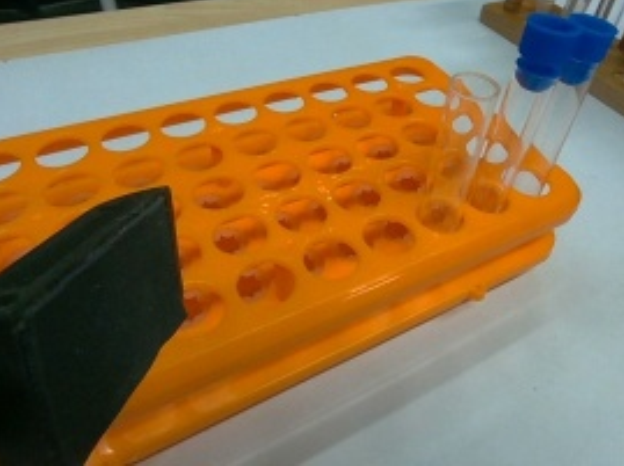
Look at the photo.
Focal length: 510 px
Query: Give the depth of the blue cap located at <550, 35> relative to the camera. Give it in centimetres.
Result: around 14.4 cm
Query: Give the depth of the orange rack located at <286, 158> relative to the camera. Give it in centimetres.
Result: around 19.9 cm
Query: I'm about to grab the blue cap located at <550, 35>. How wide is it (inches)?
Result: around 0.6 in
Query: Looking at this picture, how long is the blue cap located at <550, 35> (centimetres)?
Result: around 2.2 cm
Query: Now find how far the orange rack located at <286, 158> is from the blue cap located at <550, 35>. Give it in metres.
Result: around 0.107 m
